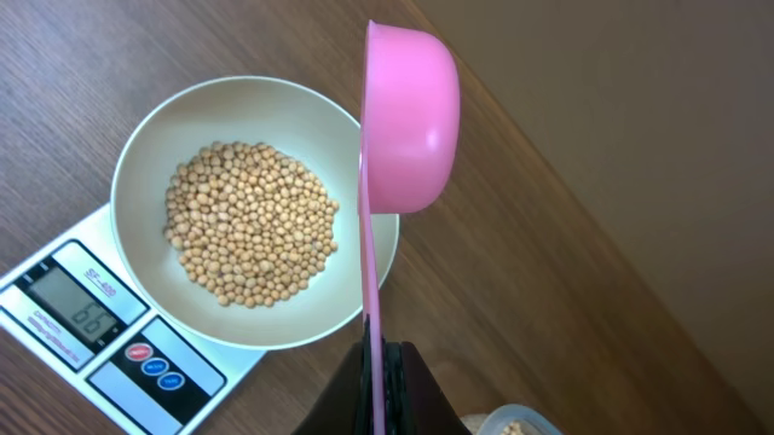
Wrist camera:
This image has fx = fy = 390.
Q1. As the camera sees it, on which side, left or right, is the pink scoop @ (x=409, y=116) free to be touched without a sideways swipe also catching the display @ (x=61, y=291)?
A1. right

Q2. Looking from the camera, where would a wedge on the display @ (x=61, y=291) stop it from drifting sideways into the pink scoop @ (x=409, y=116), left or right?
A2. right

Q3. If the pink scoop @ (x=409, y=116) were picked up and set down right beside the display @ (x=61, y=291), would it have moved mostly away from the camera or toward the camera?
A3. away from the camera

